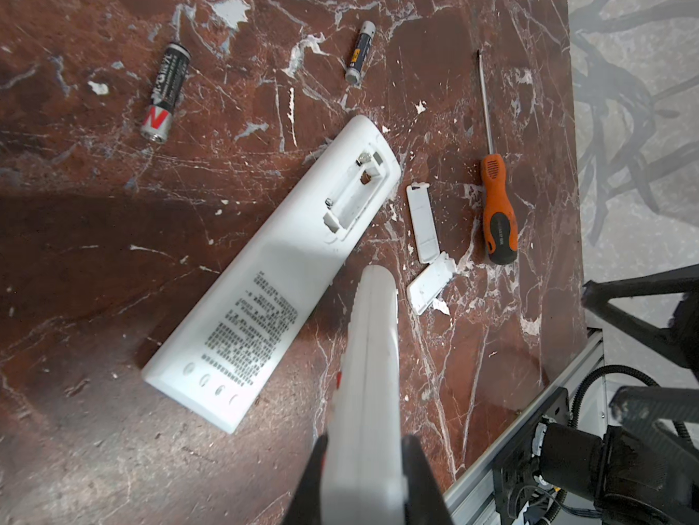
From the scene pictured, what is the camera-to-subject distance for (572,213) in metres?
0.523

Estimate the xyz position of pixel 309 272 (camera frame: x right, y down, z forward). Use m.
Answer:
(-0.021, 0.005, 0.192)

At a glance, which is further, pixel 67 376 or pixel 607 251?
pixel 607 251

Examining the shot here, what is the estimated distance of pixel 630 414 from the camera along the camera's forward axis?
148mm

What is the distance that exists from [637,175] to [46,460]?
742mm

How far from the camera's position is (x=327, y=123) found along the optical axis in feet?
0.739

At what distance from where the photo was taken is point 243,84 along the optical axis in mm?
189

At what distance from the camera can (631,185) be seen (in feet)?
1.814

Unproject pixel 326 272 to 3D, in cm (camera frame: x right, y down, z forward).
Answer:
(-1.2, 0.5, 20.0)

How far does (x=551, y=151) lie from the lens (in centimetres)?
47.1

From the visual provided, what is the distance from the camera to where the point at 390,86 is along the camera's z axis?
0.263 m

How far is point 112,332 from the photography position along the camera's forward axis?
0.153 meters

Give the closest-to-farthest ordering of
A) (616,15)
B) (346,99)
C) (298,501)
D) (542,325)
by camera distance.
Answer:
1. (298,501)
2. (346,99)
3. (542,325)
4. (616,15)

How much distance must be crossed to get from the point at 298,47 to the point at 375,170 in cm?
8.3

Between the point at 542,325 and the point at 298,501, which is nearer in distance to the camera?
the point at 298,501

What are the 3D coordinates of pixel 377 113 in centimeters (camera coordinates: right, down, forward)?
(2.1, -10.2, 25.4)

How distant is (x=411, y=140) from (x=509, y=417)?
0.302m

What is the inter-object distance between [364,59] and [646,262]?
0.594 m

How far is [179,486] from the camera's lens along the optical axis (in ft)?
0.556

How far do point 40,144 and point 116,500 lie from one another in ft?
0.452

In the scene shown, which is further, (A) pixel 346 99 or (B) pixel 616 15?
(B) pixel 616 15

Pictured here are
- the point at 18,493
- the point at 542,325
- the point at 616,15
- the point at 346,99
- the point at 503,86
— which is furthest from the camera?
the point at 616,15

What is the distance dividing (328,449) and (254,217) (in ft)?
0.456
